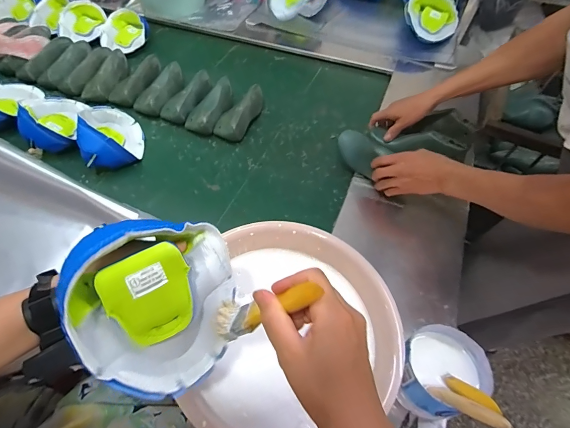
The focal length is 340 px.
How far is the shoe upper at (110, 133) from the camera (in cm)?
82.1
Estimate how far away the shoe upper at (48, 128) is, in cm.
84.2
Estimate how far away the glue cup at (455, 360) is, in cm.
46.9
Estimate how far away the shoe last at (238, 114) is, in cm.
89.9
